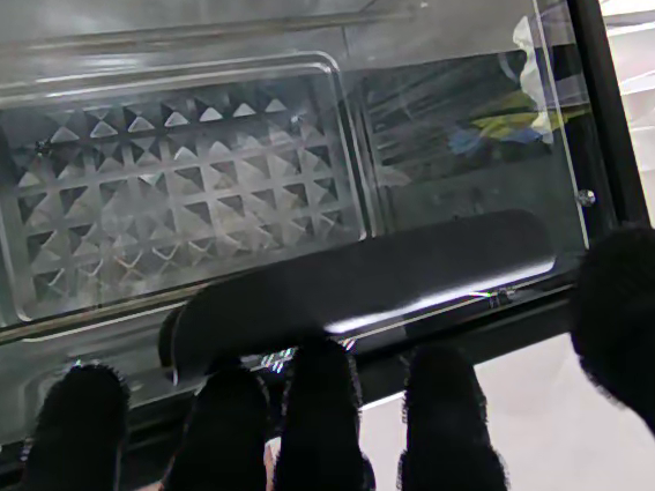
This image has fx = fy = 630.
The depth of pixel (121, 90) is 7.5 inches.
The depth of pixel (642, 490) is 24.6 inches.
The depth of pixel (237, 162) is 8.1 inches.
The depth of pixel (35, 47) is 7.1 inches.
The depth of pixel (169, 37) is 7.7 inches.
